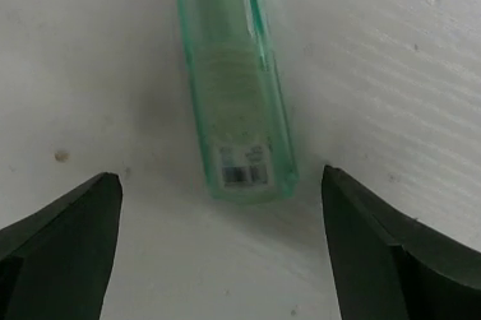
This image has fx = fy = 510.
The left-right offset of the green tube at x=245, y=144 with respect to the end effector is 0.7 cm to the right.
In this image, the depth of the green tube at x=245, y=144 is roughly 14.4 cm.
